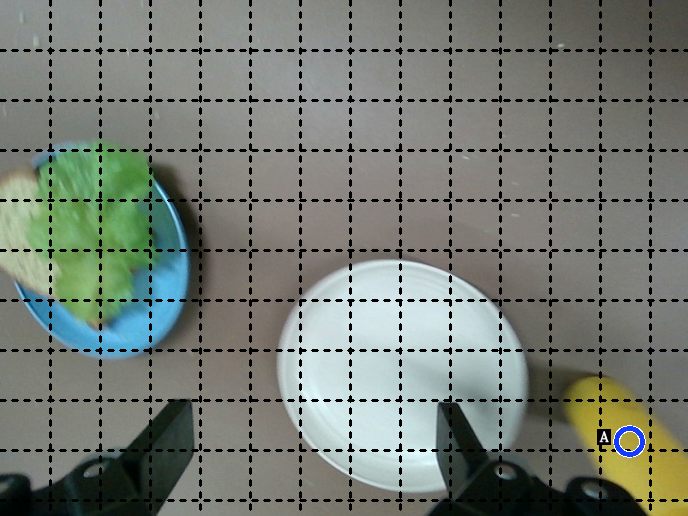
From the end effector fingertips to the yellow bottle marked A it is 21.3 cm.
